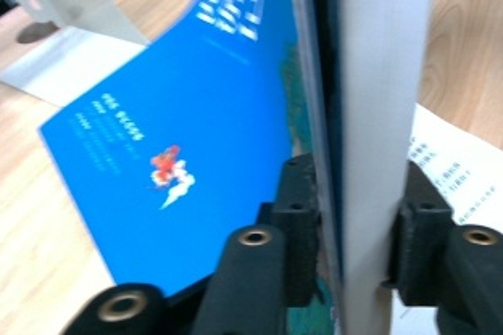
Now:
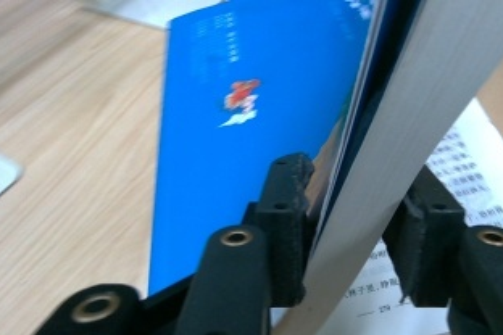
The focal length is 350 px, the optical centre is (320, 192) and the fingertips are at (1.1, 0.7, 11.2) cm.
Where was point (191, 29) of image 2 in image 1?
[72, 125]
